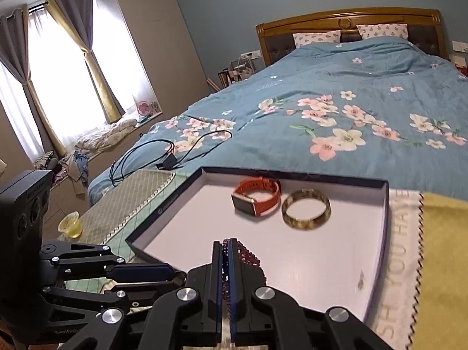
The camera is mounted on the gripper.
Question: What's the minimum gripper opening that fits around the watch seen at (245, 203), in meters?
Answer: 0.065 meters

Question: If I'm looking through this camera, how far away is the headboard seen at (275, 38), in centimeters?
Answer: 193.2 centimeters

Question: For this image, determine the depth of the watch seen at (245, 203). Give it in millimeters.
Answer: 310 millimeters

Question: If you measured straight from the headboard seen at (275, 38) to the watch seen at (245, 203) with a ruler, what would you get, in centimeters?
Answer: 225.8 centimeters

